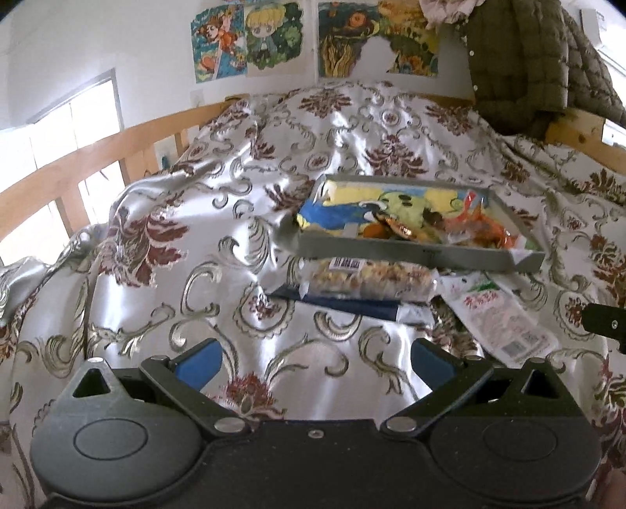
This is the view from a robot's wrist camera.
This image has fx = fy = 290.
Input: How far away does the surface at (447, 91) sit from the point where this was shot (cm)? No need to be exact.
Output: 106 centimeters.
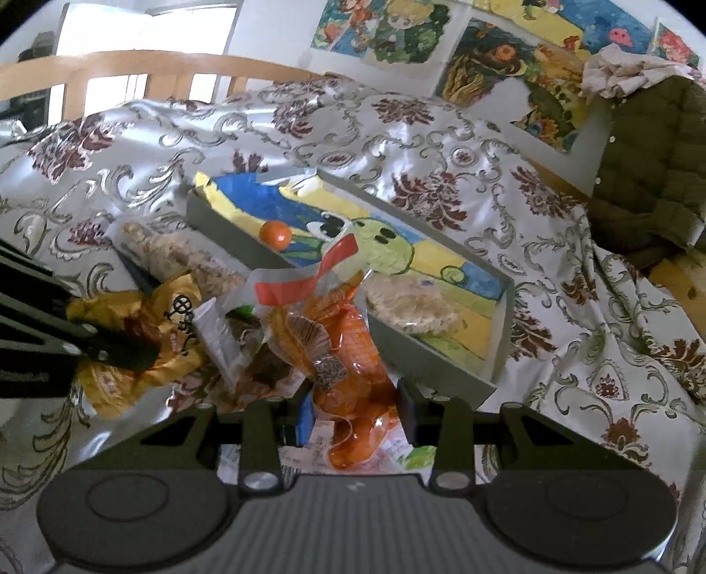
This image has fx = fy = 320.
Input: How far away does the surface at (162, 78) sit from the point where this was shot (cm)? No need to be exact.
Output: 45 centimeters.
